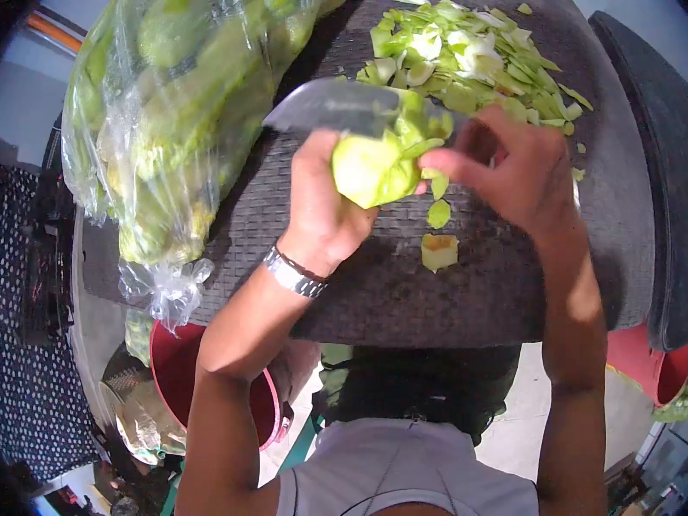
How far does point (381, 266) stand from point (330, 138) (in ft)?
0.52

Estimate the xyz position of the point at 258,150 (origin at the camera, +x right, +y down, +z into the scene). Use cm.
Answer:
(-11.8, -14.6, 32.8)

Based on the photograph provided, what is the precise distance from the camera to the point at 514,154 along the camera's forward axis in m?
0.15

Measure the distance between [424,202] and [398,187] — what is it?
106 millimetres

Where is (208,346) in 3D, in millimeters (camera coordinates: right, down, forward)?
(-159, 103, 270)

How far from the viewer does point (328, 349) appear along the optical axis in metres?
0.50

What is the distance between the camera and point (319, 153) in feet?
0.60

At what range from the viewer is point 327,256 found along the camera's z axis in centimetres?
23.2

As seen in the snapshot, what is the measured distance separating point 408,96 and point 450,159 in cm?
5.9

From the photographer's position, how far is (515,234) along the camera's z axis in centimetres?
26.0

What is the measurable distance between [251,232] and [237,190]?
0.06 m

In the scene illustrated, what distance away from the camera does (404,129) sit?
0.16 m

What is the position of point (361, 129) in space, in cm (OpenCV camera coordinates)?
(1.1, -8.8, 16.8)

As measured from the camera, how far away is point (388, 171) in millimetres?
182

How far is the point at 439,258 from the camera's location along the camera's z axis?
280 millimetres

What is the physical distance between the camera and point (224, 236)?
0.34 m
